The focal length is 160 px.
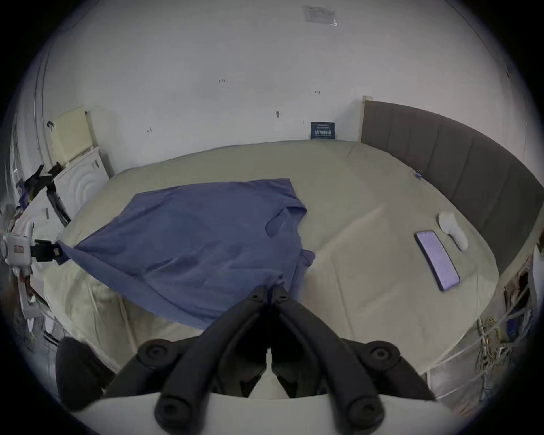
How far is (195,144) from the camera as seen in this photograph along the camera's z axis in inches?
39.79

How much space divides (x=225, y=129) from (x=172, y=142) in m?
0.441

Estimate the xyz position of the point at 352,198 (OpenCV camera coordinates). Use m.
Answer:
(0.221, -0.052, 0.405)

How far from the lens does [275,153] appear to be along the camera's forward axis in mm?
761

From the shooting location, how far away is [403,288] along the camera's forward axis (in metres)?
0.205

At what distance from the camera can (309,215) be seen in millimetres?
369

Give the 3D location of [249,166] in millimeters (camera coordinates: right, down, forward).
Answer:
(-94, -213, 640)

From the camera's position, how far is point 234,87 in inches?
31.31

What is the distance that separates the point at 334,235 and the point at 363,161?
1.606ft

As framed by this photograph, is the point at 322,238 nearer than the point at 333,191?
Yes

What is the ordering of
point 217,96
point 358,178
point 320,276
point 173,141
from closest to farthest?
1. point 320,276
2. point 358,178
3. point 217,96
4. point 173,141

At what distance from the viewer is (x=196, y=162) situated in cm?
78.6

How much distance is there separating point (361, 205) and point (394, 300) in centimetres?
25.3

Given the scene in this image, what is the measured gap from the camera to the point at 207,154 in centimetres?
90.8

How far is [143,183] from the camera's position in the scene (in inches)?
25.96

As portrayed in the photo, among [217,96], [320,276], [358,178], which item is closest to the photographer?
[320,276]

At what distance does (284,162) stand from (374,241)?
0.479m

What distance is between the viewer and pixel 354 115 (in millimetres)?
904

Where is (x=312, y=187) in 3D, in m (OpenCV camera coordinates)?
(0.120, -0.089, 0.463)

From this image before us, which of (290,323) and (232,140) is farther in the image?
(232,140)

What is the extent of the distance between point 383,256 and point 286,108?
1028 mm

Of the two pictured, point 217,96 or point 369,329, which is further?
point 217,96

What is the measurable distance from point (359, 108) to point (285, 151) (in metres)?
0.705
